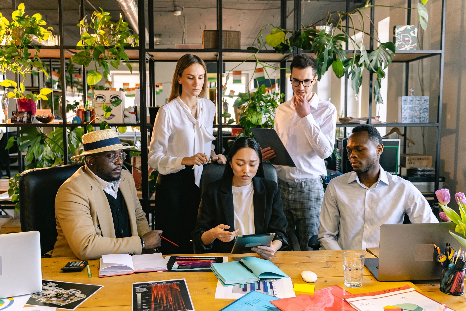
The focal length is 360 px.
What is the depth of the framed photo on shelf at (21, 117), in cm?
285.5
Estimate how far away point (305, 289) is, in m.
1.29
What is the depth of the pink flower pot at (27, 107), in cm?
287.1
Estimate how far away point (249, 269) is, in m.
1.40
